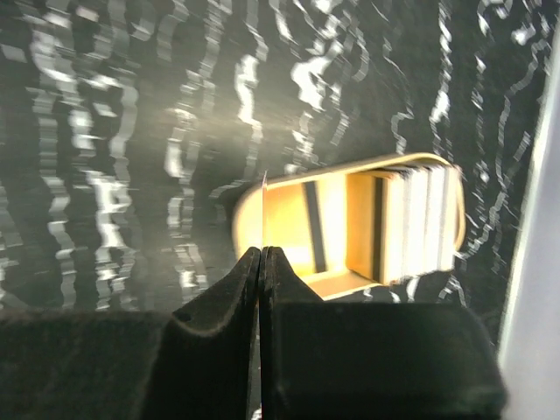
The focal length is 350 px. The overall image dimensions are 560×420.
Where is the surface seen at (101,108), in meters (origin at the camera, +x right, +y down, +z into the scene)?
(-0.138, -0.081, 0.263)

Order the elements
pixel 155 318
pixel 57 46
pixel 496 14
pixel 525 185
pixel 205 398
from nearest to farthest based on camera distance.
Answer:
pixel 155 318 < pixel 205 398 < pixel 57 46 < pixel 496 14 < pixel 525 185

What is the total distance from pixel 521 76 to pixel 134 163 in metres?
0.360

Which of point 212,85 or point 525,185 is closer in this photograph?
point 212,85

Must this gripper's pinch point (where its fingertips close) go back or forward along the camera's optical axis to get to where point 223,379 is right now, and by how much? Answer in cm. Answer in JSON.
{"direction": "back", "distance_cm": 8.9}

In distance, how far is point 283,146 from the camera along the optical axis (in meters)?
0.294

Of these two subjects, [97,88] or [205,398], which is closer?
[205,398]

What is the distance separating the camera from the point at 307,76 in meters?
0.287

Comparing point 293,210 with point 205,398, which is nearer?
point 205,398

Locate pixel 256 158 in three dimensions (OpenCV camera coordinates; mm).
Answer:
(-20, -46, 291)

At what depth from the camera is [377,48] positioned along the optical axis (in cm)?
29.3

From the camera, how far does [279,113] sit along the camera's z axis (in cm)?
28.8

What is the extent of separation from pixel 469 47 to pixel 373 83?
9.8cm

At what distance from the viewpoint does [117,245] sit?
28.4 centimetres

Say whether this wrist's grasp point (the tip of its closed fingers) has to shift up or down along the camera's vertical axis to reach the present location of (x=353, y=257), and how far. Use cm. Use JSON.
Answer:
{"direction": "down", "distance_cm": 2.2}

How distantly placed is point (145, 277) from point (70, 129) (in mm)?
132

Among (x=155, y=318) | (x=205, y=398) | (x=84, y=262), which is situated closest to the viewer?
(x=155, y=318)

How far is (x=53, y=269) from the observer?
10.93 inches

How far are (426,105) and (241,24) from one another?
0.577 ft

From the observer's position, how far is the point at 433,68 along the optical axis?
0.305m

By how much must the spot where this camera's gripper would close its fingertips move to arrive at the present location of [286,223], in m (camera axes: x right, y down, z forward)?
(0.013, -0.008, 0.151)

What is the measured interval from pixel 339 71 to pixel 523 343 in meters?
0.359

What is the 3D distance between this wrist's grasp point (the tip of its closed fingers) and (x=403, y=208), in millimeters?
153

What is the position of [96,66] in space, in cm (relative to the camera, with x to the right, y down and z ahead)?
(-13.9, -11.0, 25.7)

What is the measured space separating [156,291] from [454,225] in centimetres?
25.3

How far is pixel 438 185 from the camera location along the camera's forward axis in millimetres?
263

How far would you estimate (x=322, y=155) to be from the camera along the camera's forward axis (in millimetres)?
301
